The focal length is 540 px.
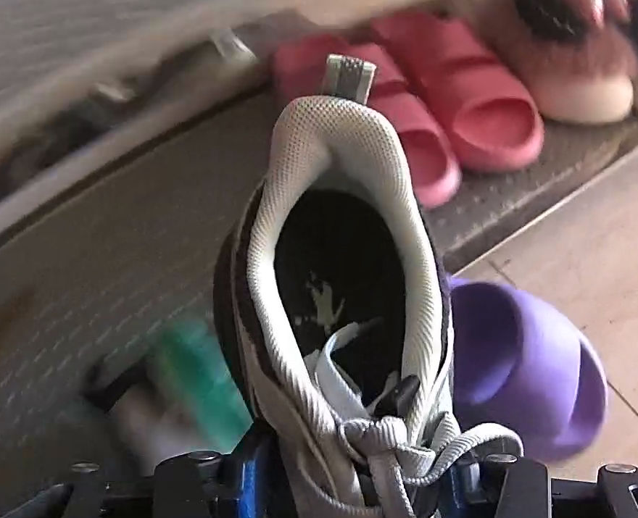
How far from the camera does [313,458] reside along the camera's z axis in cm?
11.0

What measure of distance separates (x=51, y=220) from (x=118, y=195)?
0.262 feet

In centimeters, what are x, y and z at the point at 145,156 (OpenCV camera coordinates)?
(-18.5, -11.1, 55.7)

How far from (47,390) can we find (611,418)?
0.456m

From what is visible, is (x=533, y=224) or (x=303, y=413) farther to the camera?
(x=533, y=224)

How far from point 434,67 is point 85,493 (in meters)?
0.474

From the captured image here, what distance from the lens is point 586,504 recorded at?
79mm

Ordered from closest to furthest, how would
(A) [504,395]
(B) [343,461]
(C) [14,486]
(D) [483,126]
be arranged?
(B) [343,461]
(A) [504,395]
(C) [14,486]
(D) [483,126]

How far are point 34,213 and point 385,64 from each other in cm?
39.1

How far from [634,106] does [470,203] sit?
225 mm

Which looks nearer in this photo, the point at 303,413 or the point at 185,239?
the point at 303,413

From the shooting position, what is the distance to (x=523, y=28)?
18.07 inches

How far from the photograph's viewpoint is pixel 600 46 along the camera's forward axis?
42.9 cm

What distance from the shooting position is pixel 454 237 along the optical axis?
45.0 cm

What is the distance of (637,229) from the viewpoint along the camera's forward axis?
45.3 centimetres

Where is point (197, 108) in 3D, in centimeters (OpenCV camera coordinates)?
(-13.3, -16.6, 57.3)

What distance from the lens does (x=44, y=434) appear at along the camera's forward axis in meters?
0.390

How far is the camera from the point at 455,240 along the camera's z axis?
0.449 meters

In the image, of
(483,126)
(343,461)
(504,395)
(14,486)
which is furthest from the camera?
(483,126)

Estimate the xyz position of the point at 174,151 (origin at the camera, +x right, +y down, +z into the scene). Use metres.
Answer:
(-0.153, -0.115, 0.557)

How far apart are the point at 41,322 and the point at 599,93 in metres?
0.558

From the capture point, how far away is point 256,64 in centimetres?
55.5

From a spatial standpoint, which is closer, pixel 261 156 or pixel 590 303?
pixel 590 303
